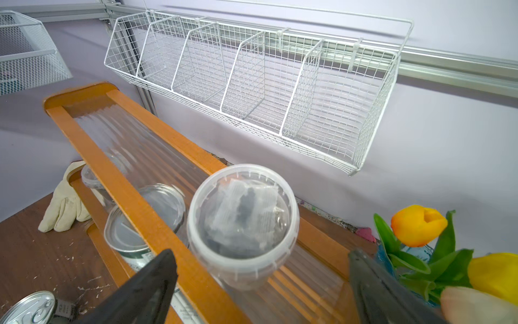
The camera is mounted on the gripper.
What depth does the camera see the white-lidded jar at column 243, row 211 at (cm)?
~11.0 centimeters
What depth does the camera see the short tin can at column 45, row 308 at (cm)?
~30.1 centimeters
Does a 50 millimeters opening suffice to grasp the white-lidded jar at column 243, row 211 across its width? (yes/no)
No
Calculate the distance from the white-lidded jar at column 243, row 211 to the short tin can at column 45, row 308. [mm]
~444 millimeters
